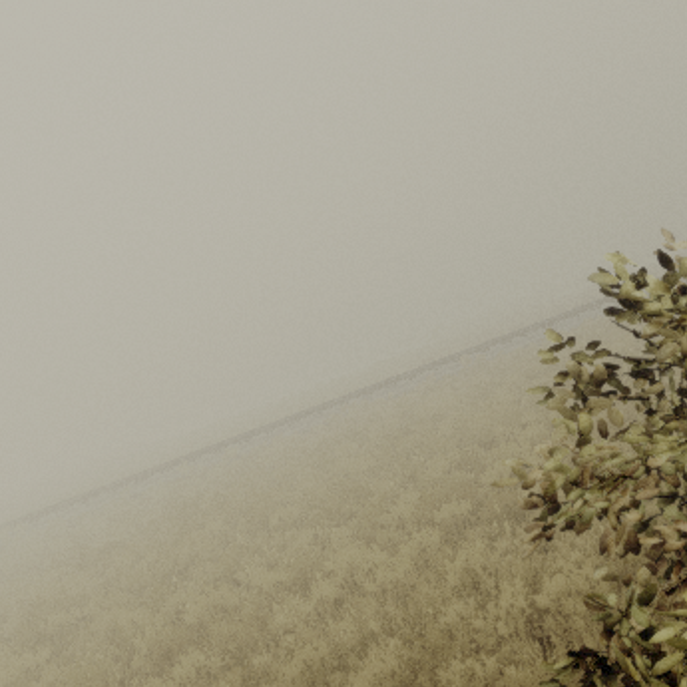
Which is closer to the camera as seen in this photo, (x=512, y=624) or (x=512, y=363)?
(x=512, y=624)

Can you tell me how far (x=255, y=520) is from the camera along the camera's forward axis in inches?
503

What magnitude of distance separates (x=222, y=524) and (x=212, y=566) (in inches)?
76.7

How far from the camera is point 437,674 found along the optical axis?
5378 mm

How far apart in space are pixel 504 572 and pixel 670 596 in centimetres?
312

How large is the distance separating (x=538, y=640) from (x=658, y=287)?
169 inches

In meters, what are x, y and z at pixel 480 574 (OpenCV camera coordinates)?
(1.41, 2.29, 6.58)

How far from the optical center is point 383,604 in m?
6.88

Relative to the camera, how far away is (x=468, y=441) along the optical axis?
13119 mm

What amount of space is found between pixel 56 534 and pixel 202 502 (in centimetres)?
780

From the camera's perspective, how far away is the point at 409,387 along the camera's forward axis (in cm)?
2610

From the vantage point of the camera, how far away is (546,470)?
3.40 m

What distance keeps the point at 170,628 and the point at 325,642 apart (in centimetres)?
308

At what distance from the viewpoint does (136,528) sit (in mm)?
18136

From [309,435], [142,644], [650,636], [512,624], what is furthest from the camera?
[309,435]

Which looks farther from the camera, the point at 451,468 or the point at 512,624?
the point at 451,468

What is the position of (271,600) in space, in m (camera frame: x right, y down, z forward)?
(-0.90, 3.33, 8.84)

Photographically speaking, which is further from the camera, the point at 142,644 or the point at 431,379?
the point at 431,379

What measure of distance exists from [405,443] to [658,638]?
41.3 feet

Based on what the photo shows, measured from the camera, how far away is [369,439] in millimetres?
17296

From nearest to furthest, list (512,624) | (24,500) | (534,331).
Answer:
(512,624), (534,331), (24,500)

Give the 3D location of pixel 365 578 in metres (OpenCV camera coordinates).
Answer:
(0.31, 2.84, 8.13)
